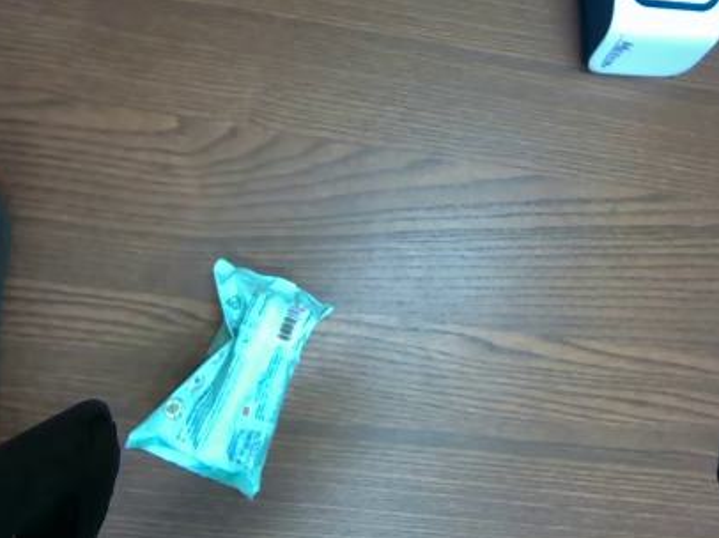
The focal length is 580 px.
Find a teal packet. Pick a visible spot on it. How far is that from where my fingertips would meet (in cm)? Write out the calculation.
Where the fingertips would meet: pixel (404, 435), depth ≈ 9.5 cm
Teal packet: pixel (208, 430), depth ≈ 33.5 cm
Forward = object depth - fingertip depth = 33.5 - 9.5 = 24.0 cm
Right of the fingertips ≈ -11.7 cm
Down from the fingertips ≈ 8.2 cm
Total distance = √(forward² + right² + down²) = √(24.0² + (-11.7)² + 8.2²) = 27.9 cm
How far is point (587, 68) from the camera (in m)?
0.46
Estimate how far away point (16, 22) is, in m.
0.39
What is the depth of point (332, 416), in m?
0.38
